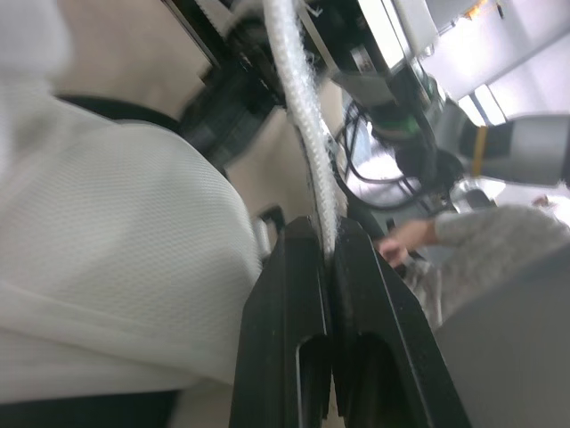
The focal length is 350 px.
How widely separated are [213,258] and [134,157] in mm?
40

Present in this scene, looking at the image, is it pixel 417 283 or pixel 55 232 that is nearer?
pixel 55 232

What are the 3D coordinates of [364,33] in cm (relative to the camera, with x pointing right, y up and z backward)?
(2.8, 6.5, -12.7)

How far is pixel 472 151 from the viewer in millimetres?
314

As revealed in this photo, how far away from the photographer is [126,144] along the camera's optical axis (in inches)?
4.19

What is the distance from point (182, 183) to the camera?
107 mm

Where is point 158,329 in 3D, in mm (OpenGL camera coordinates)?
(-26, -24, -72)

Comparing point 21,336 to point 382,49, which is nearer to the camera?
point 21,336

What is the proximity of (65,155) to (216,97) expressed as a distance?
8.5cm

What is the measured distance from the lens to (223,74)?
6.61 inches

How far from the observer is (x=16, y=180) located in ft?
0.254

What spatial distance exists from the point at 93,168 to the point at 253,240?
0.051 meters

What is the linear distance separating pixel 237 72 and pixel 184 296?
12.3 cm

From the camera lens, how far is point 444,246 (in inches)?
36.83

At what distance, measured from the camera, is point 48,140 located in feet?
0.297

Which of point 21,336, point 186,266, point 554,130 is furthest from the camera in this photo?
point 554,130

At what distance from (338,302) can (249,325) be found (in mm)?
16

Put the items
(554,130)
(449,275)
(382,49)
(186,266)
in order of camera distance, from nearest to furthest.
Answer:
(186,266), (382,49), (554,130), (449,275)

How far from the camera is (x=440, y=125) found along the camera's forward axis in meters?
0.308

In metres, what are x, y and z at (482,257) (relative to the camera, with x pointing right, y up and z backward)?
(0.491, -0.113, -0.882)

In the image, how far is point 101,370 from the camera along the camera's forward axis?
0.066m

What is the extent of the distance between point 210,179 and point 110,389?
2.72 inches
